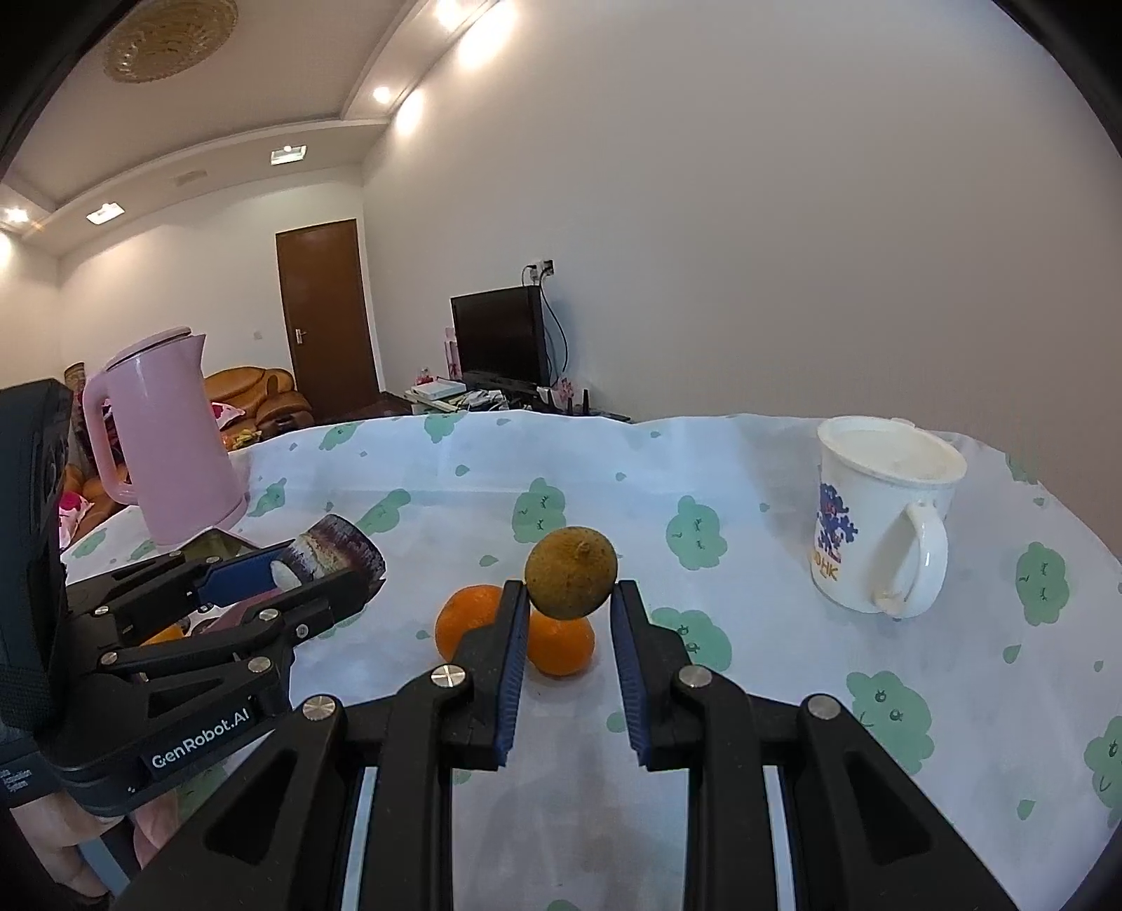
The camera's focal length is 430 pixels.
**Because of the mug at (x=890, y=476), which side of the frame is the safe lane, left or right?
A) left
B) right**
A) left

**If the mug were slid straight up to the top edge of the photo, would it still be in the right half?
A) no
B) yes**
B) yes

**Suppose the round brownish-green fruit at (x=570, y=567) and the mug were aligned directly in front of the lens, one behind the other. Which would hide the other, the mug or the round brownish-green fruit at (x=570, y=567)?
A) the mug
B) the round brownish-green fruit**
B) the round brownish-green fruit

